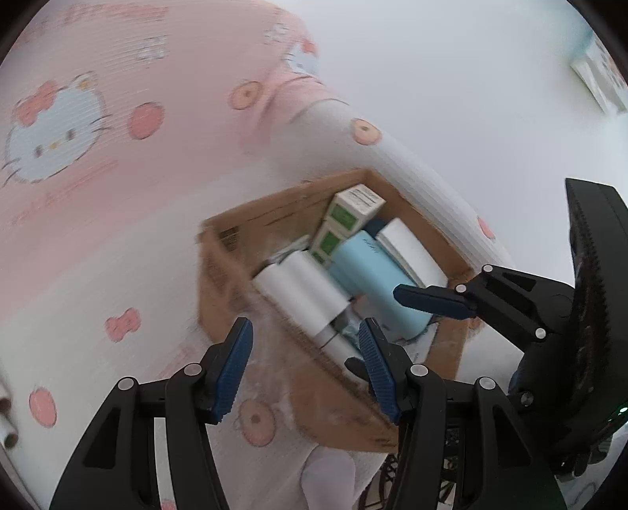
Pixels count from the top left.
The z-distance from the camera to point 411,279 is 327 millimetres.
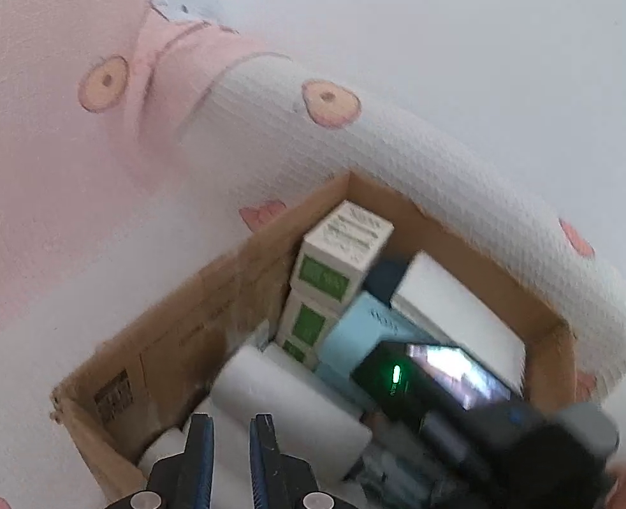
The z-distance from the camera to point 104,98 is 390 millimetres.
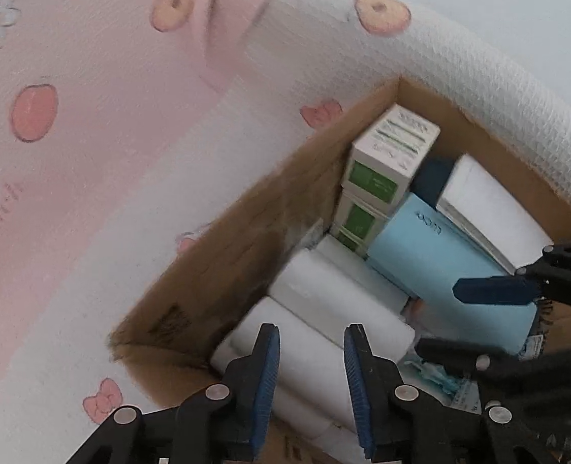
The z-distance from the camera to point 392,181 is 222 millimetres.
